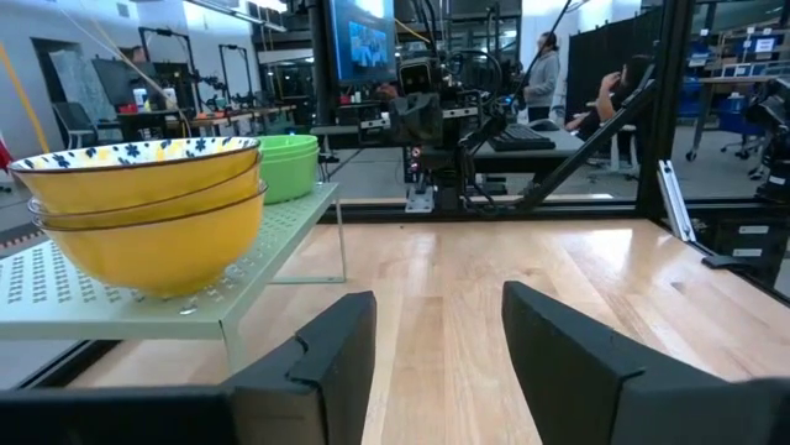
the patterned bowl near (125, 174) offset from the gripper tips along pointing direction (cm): 7.8
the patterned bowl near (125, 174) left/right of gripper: left
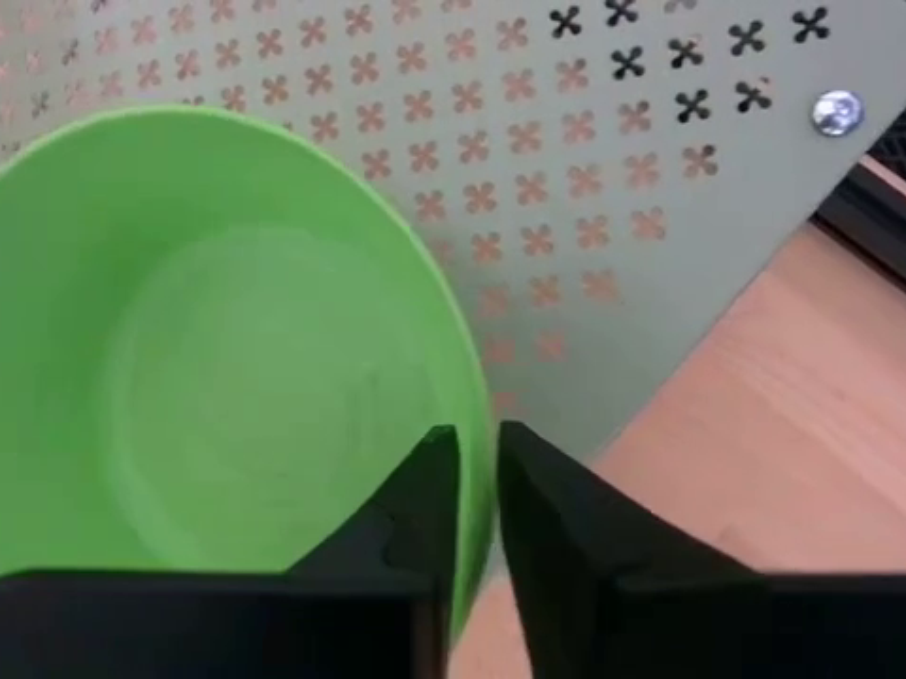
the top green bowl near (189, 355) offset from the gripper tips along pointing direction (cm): 3.6
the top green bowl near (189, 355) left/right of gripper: left
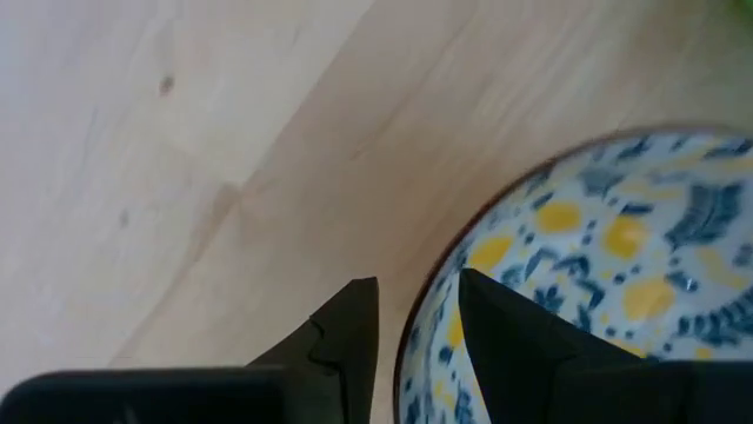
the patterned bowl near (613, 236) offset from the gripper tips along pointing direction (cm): 1.9
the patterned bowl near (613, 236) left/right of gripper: right
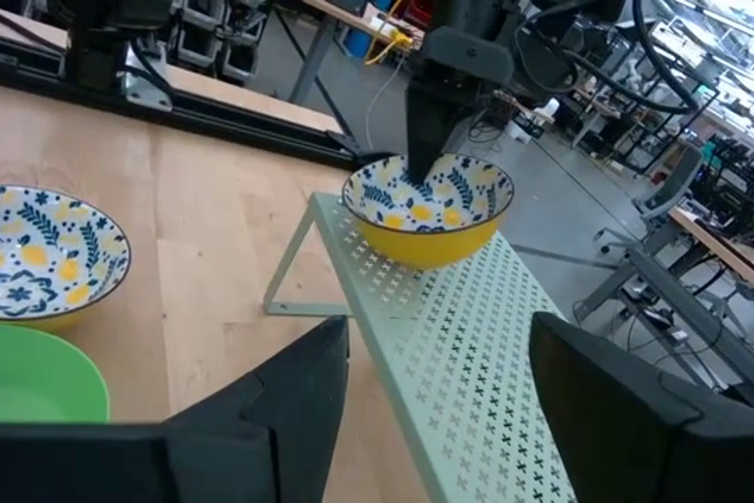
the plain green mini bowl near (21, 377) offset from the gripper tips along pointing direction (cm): 12.7
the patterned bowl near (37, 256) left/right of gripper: left
